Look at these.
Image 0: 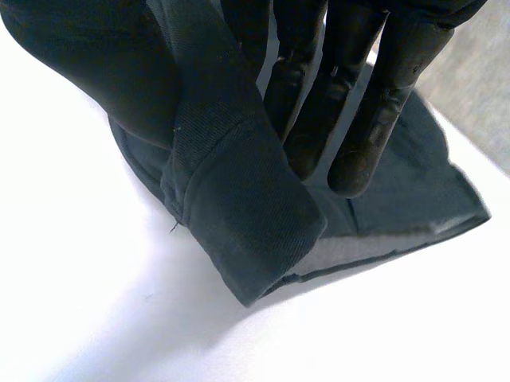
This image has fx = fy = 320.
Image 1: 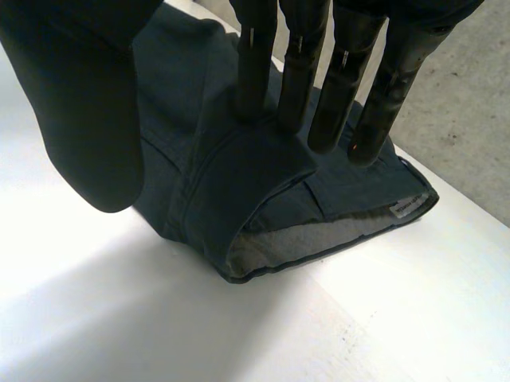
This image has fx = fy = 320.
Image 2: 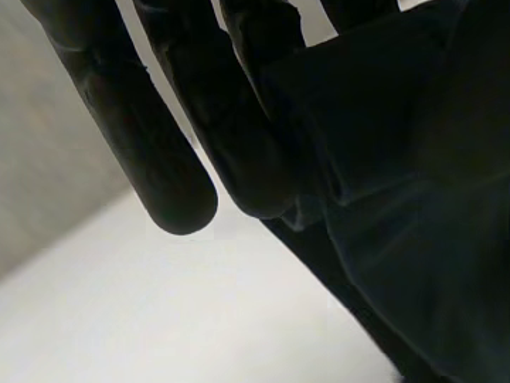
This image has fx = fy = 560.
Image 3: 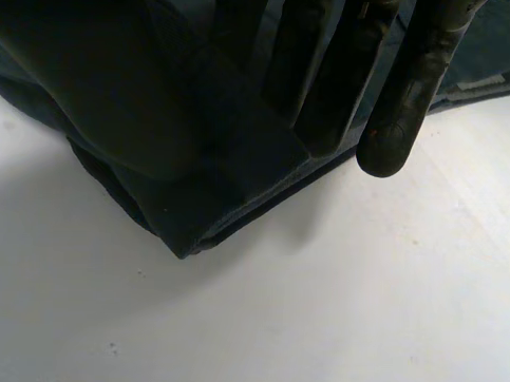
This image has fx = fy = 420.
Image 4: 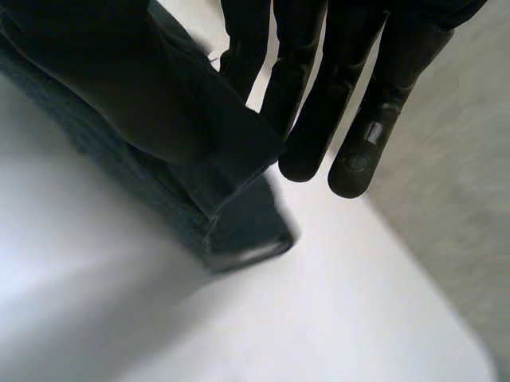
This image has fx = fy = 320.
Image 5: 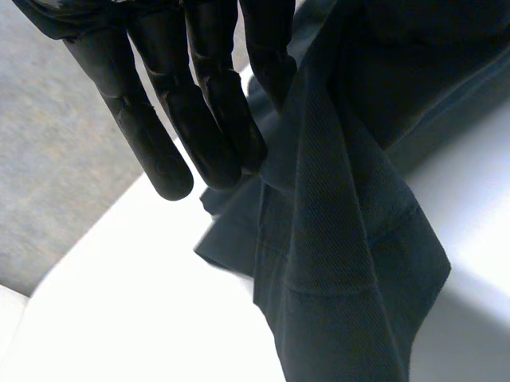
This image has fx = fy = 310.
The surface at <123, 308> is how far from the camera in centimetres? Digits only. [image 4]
26

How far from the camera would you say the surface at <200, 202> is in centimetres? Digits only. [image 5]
38

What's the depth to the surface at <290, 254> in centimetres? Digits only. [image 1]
22

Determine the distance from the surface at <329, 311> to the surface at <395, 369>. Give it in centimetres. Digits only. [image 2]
8

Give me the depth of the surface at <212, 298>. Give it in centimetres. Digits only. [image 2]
47

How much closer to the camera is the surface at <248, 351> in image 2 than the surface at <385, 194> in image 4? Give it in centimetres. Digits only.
32

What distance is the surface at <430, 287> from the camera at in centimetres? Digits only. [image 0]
27

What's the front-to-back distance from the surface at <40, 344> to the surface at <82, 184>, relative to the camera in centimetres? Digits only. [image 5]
20

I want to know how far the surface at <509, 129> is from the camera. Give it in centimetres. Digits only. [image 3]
29

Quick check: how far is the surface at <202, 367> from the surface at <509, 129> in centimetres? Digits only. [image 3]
27

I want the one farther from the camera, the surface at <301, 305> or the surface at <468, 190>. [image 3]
surface at <468, 190>

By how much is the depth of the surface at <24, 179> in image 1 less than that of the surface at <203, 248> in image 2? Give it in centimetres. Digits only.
37

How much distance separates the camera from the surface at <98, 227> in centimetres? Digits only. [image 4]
29

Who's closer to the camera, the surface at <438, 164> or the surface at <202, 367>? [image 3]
surface at <202, 367>

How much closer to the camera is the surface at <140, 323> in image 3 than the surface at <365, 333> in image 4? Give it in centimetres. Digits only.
31

